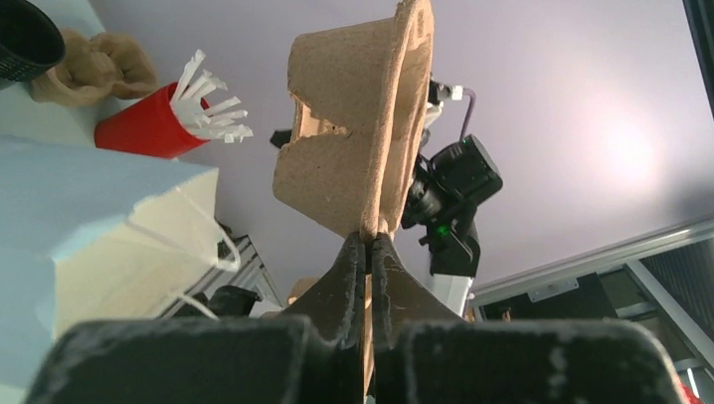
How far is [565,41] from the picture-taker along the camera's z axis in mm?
715

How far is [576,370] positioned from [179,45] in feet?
3.13

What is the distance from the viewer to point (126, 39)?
73.6 centimetres

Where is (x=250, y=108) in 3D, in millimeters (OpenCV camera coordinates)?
(-215, -188, 866)

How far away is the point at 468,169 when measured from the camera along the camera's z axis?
0.46 m

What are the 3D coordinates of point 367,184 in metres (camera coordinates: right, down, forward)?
(0.003, -0.005, 0.127)

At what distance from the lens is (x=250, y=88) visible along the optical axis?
85.2 cm

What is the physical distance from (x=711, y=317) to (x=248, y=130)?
15.665 feet

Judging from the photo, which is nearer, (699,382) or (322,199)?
(322,199)

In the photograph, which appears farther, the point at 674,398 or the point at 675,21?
the point at 675,21

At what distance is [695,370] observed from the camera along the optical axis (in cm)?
375.7

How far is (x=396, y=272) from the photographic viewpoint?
0.345 ft

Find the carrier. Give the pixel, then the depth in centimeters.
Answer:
[358, 118], 14.0 centimeters

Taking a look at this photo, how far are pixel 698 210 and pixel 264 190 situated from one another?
853 mm

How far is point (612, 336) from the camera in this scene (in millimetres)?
32

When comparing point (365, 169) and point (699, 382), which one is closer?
point (365, 169)

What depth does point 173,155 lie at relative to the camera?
706 mm

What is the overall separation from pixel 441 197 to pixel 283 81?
0.48m
